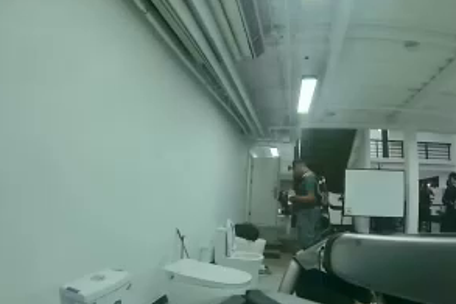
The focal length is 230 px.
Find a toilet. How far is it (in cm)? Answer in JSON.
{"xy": [193, 282], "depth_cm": 149.1}
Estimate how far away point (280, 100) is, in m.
3.252
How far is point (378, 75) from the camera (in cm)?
242.6
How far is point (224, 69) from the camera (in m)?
2.154
